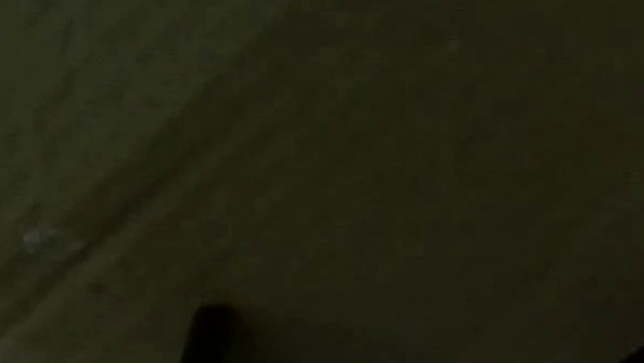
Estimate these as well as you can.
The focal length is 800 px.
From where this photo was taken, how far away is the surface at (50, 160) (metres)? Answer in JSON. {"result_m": 0.161}
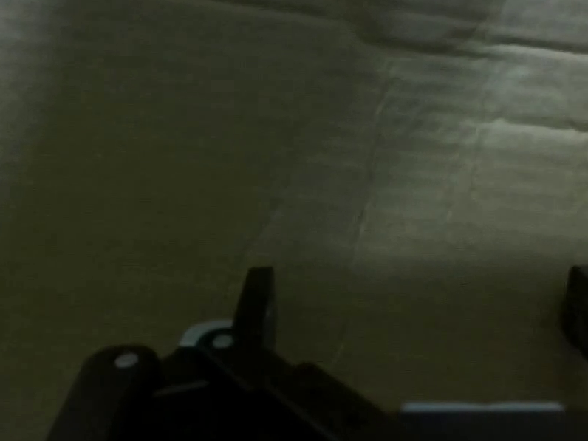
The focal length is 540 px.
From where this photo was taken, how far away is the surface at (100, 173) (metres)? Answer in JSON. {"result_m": 0.172}
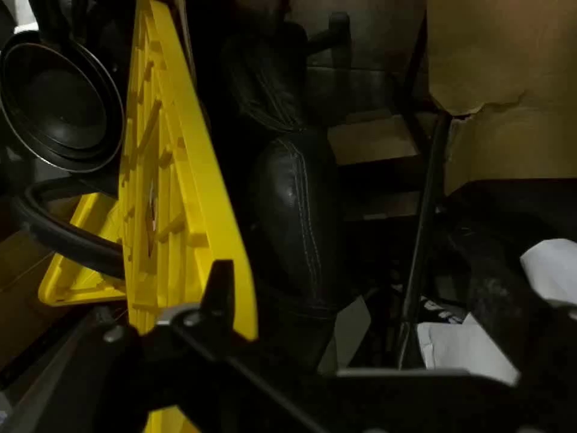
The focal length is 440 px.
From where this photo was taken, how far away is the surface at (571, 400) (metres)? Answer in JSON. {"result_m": 0.079}
